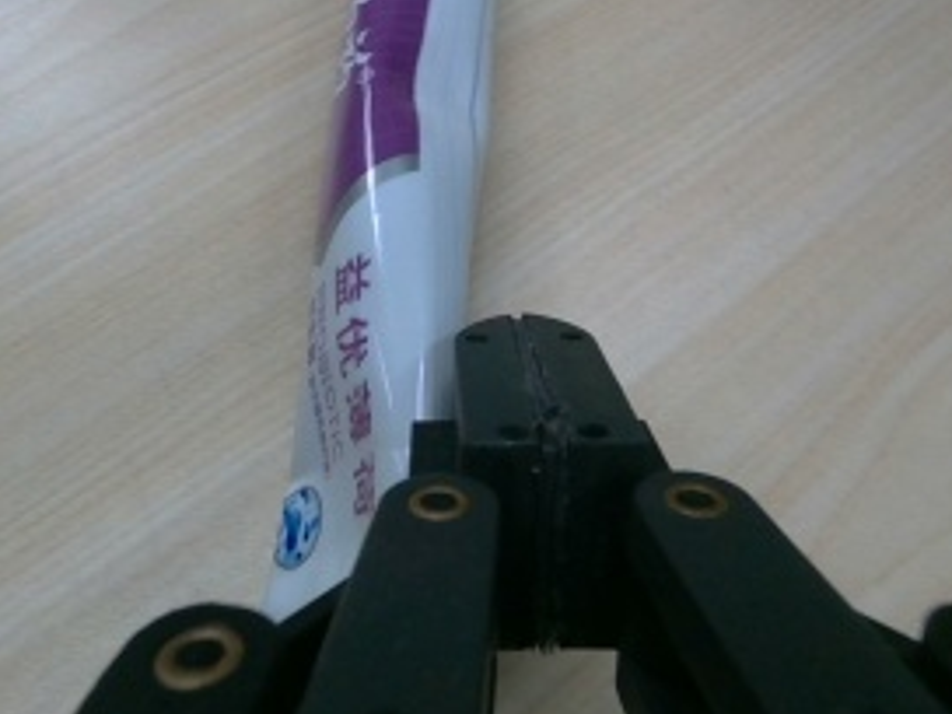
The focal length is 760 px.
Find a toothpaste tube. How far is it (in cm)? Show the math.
Pixel: (393, 257)
Edges: (319, 251), (468, 272)
Apparent span = √((468 - 319)² + (272 - 251)²) = 150 px
True span ≈ 2.3 cm
Depth = focal length · true span / apparent span = 760 · 2.3 / 150 = 11.7 cm
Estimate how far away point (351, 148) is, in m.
0.124
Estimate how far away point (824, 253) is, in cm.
15.0
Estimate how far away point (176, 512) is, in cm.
12.5
